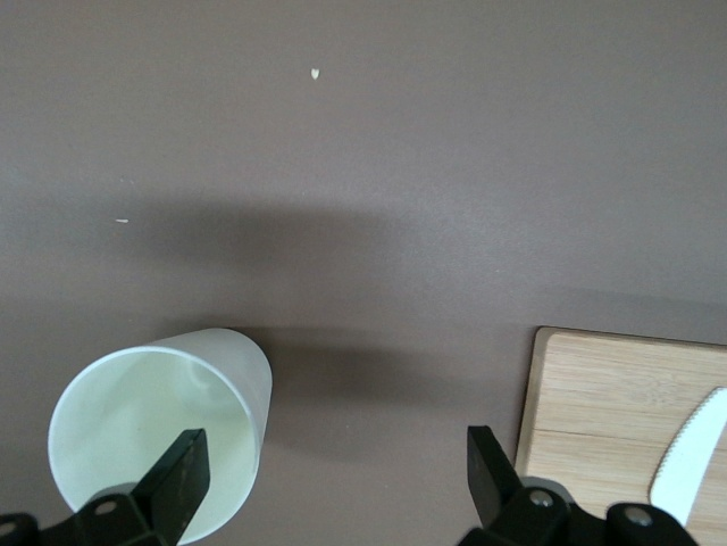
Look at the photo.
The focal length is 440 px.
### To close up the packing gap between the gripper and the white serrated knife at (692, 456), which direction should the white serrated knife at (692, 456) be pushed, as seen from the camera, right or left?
Left.

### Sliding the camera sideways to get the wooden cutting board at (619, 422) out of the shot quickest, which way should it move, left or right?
Left.

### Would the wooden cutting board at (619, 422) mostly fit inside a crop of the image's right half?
Yes.

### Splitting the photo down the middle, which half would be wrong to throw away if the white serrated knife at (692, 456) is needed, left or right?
Right.

